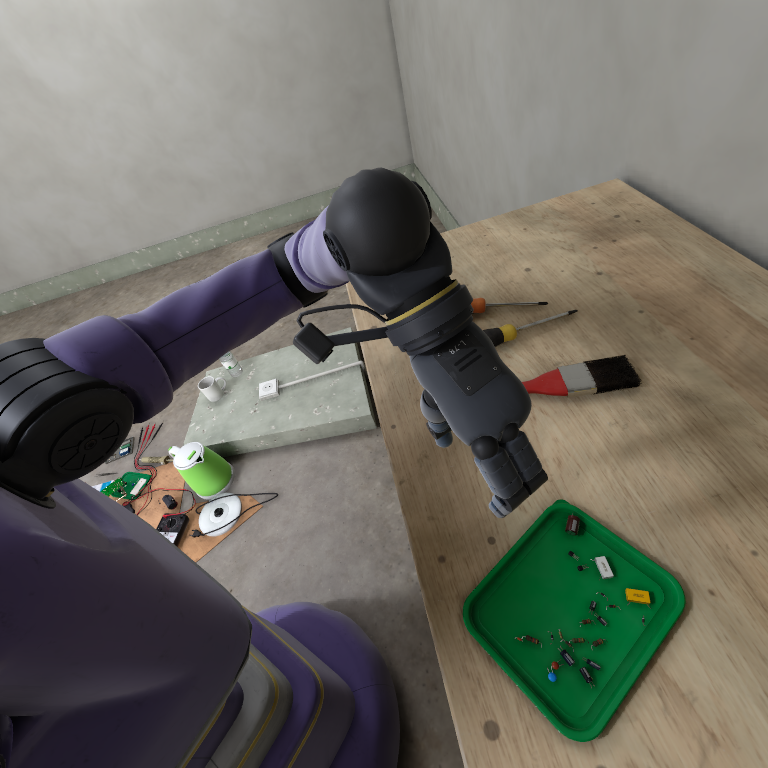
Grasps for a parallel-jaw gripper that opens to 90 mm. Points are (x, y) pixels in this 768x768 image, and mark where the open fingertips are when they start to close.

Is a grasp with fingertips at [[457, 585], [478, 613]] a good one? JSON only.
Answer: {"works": false, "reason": "slips"}

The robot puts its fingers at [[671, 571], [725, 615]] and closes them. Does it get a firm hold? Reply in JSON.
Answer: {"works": false, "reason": "slips"}

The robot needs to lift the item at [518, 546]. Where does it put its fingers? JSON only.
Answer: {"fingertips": [[621, 650], [655, 681]]}

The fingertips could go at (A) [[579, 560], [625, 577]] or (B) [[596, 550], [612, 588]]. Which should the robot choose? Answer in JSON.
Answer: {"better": "B", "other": "slips"}

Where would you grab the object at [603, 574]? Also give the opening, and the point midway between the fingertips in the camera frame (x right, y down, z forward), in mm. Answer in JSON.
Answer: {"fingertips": [[595, 548], [610, 591]], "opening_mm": 42, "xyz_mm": [225, 190, 422]}

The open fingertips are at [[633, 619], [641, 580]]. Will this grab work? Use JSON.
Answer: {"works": true}

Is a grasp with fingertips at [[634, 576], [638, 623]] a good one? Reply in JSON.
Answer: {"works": true}

